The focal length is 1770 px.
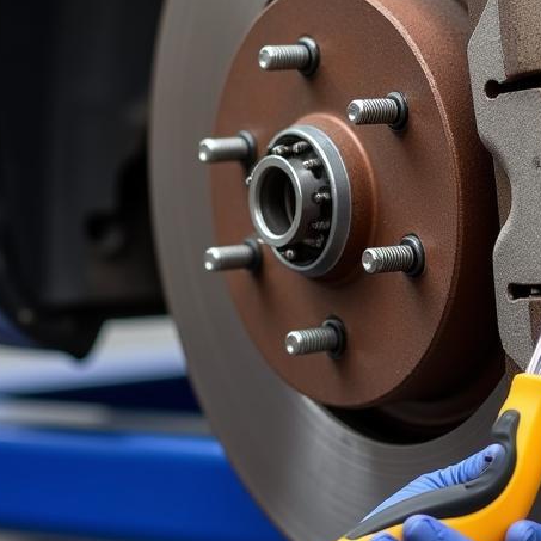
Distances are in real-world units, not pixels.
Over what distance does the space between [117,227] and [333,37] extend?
1.60 ft

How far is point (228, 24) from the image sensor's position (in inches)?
39.9

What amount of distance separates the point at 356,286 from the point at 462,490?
0.17m

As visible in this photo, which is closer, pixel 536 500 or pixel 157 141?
pixel 536 500

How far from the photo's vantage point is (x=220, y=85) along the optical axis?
3.34ft

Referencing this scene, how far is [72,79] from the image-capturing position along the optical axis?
50.1 inches

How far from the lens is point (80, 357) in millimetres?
1366

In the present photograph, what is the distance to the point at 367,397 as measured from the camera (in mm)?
894

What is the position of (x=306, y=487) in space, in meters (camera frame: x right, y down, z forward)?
(0.02, 0.12, 0.99)

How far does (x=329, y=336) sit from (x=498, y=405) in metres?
0.10

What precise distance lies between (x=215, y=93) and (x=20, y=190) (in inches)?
11.5

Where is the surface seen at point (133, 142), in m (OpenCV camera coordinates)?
(-0.10, -0.10, 1.32)

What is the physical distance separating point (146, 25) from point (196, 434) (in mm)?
303

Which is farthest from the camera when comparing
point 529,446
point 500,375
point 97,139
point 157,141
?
point 97,139

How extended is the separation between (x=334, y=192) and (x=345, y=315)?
0.07 m

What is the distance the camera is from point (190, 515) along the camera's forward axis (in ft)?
4.03

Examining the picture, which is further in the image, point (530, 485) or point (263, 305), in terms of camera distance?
point (263, 305)

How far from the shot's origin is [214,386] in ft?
3.44

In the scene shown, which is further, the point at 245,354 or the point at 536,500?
the point at 245,354

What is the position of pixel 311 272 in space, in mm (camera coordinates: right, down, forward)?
(20, 1, 883)

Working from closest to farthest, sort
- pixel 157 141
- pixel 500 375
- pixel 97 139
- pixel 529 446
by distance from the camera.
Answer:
pixel 529 446 < pixel 500 375 < pixel 157 141 < pixel 97 139

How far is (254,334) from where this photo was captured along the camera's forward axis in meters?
0.97

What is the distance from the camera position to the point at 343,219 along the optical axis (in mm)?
859
